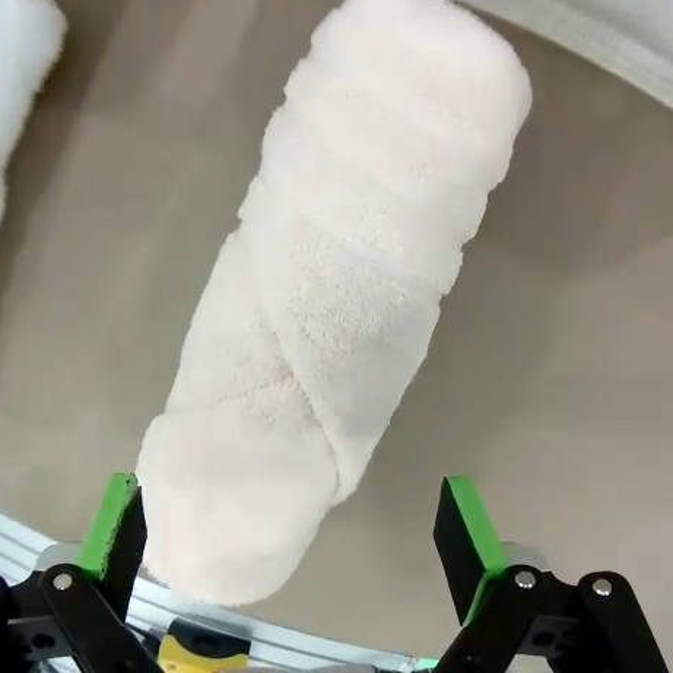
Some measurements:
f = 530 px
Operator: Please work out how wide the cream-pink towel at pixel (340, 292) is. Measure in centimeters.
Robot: About 7.1 cm.
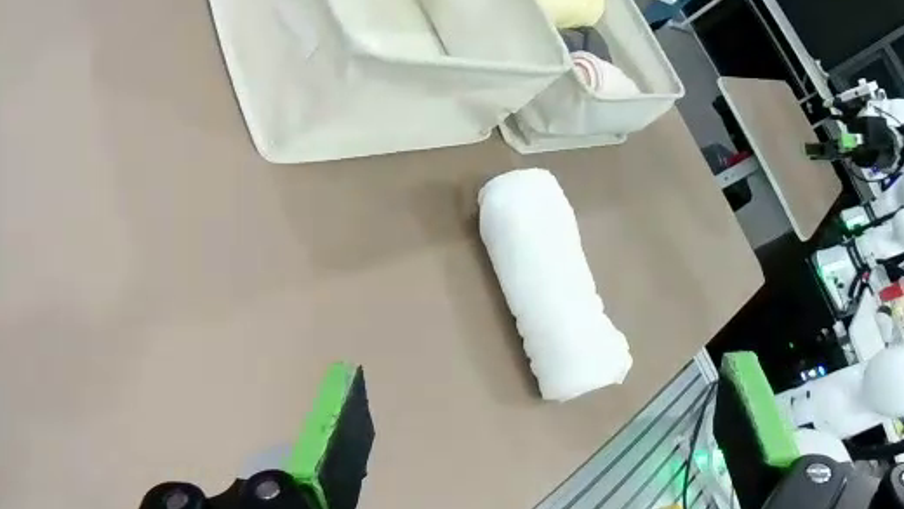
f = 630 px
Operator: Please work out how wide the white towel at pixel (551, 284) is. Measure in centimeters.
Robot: About 8.1 cm.
